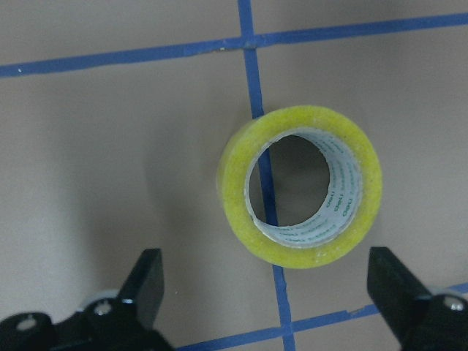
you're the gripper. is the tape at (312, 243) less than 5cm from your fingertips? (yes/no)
no
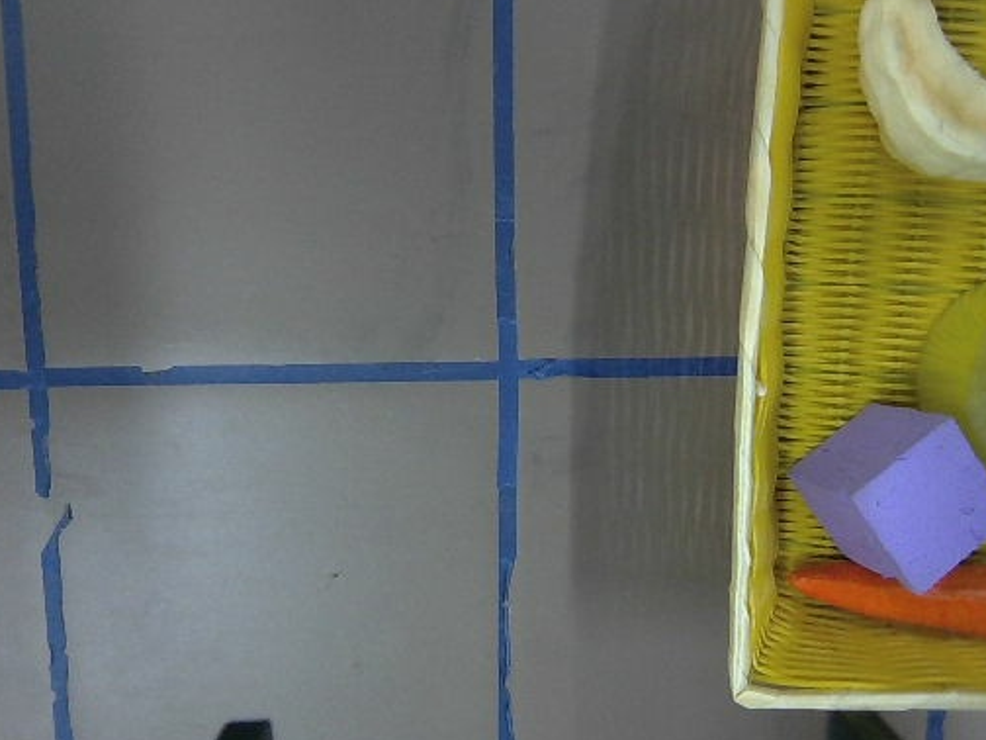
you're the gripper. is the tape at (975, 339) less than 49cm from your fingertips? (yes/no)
yes
